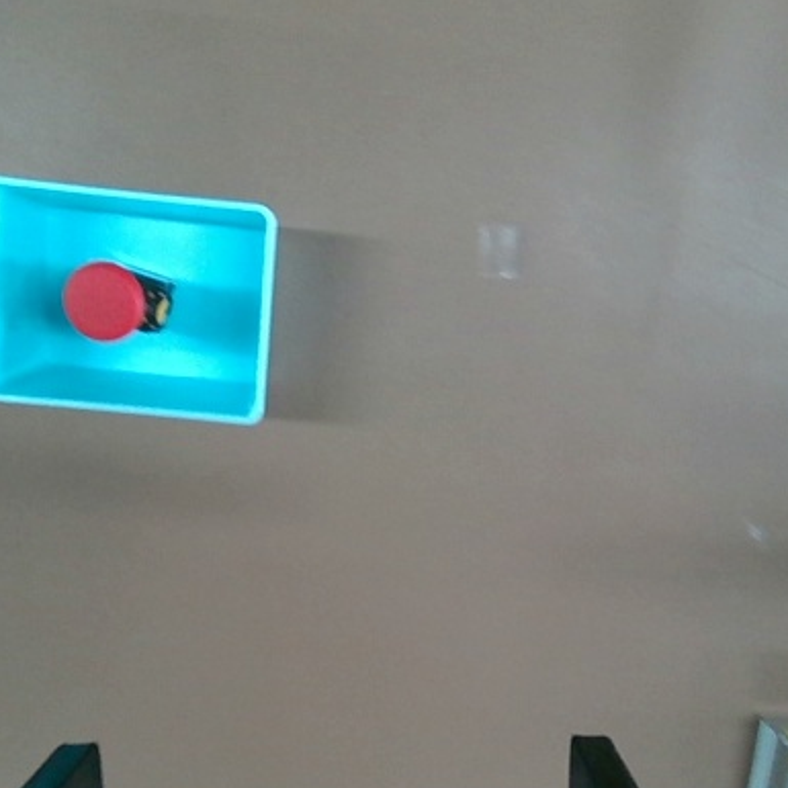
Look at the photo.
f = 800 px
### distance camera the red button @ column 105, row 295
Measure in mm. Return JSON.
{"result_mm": 382}

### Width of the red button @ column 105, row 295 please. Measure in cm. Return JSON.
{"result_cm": 3.8}

